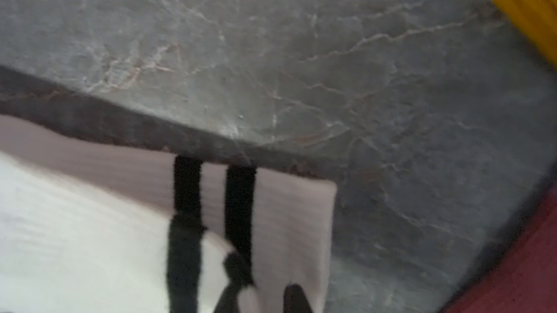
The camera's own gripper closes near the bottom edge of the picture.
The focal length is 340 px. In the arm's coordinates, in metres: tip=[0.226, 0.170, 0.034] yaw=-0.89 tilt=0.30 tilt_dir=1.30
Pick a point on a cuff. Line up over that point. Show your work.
Cuff: pixel (274, 229)
Where the gripper would land: (260, 308)
Error right in the picture ≈ 0.002 m
Error up in the picture ≈ 0.012 m
Picture right, in the arm's axes = (cos(yaw), sin(yaw)) = (cos(-0.89), sin(-0.89)) = (0.629, -0.777)
Picture up, in the arm's axes = (-sin(yaw), cos(yaw)) = (0.777, 0.629)
Move = error right · picture right + error up · picture up = 0.002 · (0.629, -0.777) + 0.012 · (0.777, 0.629) = (0.011, 0.006) m
New position = tip + move = (0.226, 0.170) + (0.011, 0.006) = (0.237, 0.176) m
Length of the move = √(0.011² + 0.006²) = 0.013 m
Lined up before moving (within 0.02 m)? 0.013 < 0.02, so yes
